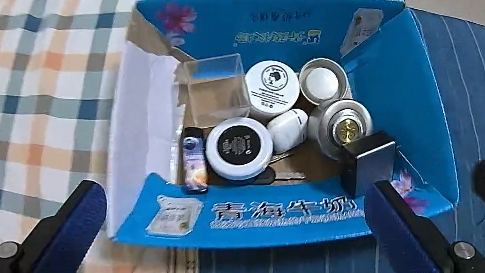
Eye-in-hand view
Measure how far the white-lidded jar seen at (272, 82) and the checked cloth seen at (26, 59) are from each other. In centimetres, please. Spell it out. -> thirty-eight centimetres
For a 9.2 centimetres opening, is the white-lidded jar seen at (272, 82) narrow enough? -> yes
